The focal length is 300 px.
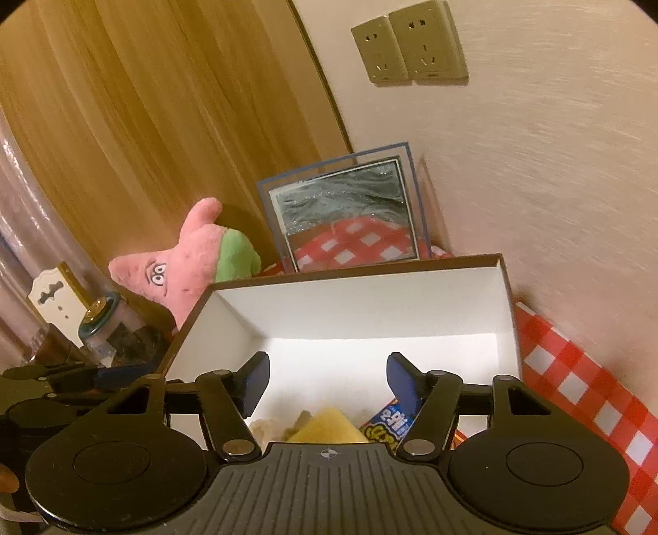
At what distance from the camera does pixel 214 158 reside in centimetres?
43.7

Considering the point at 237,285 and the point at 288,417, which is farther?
the point at 237,285

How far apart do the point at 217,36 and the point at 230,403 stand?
504 mm

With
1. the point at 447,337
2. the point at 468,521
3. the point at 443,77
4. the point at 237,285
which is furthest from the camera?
the point at 237,285

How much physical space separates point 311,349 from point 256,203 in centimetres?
27.0

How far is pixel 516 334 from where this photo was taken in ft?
0.60

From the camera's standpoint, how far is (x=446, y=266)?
0.26 metres

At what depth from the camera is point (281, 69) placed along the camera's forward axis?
0.40 m

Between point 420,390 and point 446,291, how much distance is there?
200mm

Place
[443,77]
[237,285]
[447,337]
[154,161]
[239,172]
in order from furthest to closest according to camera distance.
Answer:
[239,172] → [154,161] → [237,285] → [447,337] → [443,77]

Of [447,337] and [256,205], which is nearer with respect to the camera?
[447,337]

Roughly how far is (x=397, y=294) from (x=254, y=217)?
0.32 meters

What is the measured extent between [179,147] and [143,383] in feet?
1.44

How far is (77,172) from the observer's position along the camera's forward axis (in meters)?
0.34

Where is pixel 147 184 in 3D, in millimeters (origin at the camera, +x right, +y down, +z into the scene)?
(-281, -156, 407)

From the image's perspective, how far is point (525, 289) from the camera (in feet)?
1.01

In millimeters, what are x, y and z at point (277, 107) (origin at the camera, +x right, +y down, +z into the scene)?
(-79, -286, 436)

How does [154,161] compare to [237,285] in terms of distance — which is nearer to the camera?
[237,285]

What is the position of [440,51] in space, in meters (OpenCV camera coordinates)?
(0.108, -0.220, 0.214)

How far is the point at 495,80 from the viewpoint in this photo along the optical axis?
0.626 ft

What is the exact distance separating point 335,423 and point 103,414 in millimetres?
233

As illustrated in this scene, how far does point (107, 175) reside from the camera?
36.7 cm

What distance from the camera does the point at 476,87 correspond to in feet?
0.71
